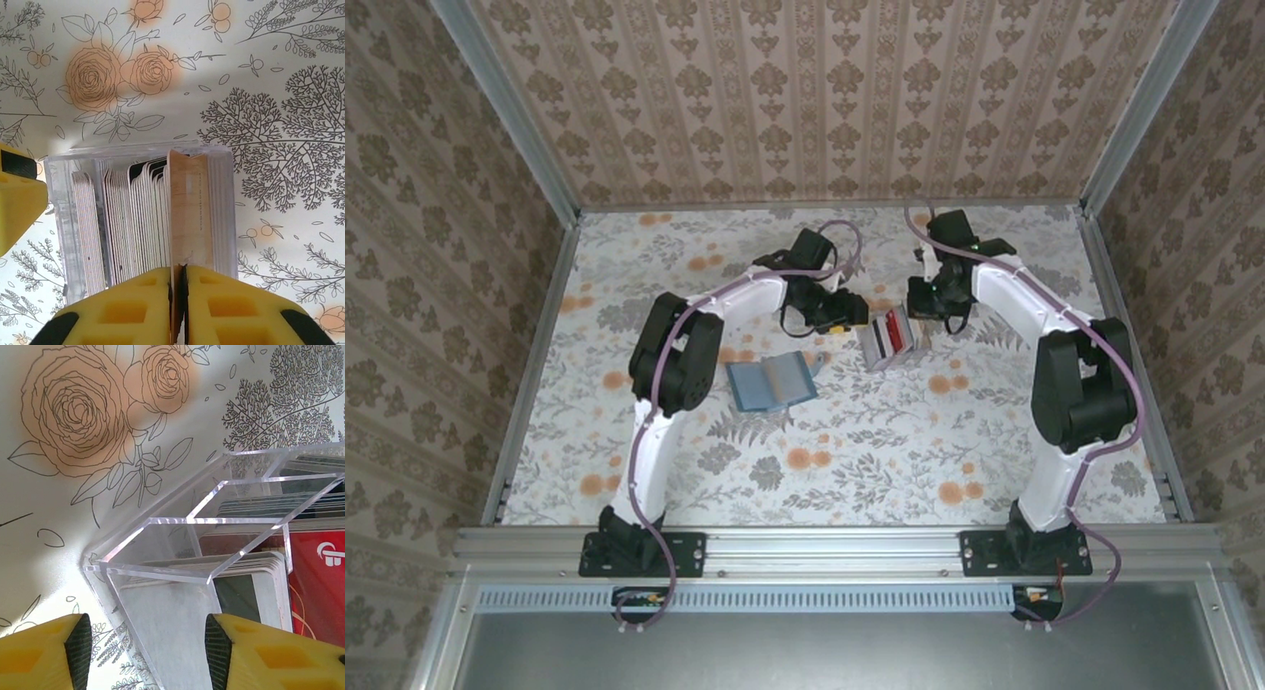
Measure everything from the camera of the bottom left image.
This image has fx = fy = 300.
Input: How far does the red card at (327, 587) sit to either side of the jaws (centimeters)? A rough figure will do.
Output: Right 7 cm.
